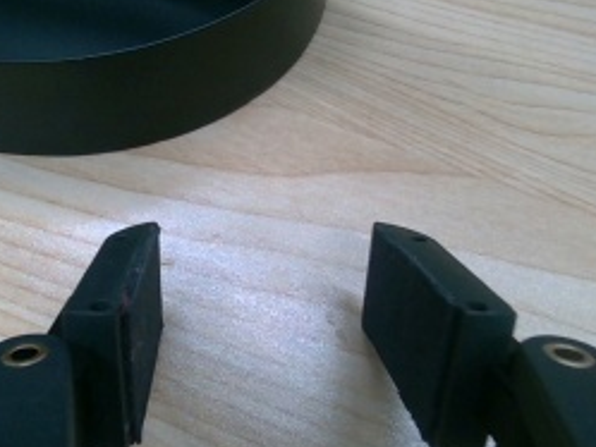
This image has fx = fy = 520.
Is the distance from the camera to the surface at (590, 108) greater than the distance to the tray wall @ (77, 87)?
Yep
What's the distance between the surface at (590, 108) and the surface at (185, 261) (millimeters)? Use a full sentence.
The surface at (590, 108) and the surface at (185, 261) sit about 118 mm from each other.
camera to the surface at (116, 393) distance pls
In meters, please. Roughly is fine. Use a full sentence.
The surface at (116, 393) appears at a camera distance of 0.07 m.
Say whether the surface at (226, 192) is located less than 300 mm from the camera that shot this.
Yep
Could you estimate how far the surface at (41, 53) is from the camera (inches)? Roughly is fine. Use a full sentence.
From the lens, the surface at (41, 53) is about 6 in away.
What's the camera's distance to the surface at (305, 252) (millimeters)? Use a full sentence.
The range from the camera to the surface at (305, 252) is 119 mm.
